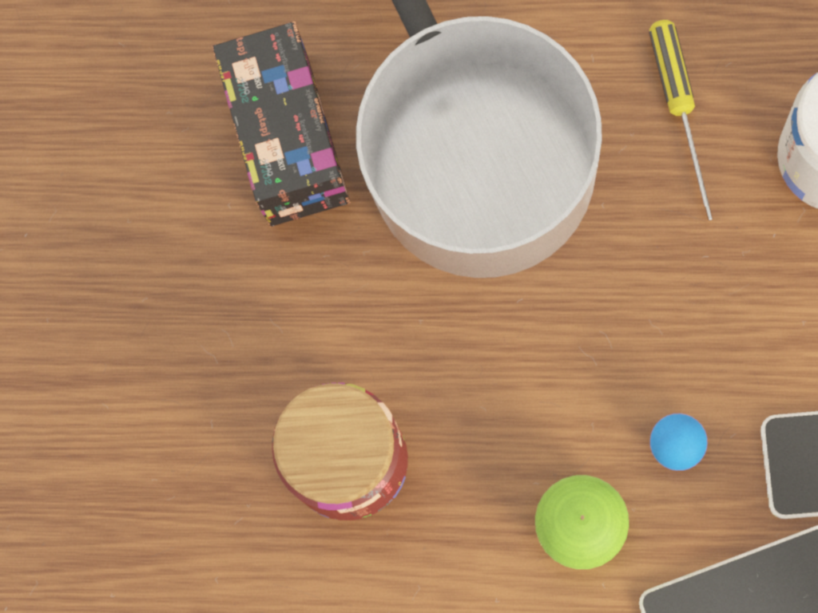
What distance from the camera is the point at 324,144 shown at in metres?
1.442

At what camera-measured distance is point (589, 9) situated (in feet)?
5.019

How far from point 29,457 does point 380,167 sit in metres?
0.334

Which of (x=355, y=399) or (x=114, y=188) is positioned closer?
(x=355, y=399)

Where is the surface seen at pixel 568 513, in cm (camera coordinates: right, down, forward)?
(10.9, 14.2, 140.1)

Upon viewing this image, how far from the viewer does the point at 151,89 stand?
1.542 meters

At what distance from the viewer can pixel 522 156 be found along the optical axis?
59.37 inches

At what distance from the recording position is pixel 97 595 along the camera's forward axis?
57.96 inches

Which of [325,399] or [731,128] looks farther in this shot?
[731,128]

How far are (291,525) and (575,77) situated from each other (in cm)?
37.8

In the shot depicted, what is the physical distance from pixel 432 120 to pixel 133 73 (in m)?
0.230

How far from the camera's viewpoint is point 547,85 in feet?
4.977

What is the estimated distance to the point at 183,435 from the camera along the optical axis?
4.889 feet

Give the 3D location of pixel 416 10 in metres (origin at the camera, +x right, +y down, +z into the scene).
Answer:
(0.005, -0.207, 1.437)

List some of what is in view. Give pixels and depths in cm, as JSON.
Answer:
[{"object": "pot", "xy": [478, 143], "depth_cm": 151.2}, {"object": "jar", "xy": [339, 451], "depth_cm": 137.1}]

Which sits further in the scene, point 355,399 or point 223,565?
point 223,565

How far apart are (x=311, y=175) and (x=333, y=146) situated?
0.073 meters

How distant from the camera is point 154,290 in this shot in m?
1.512
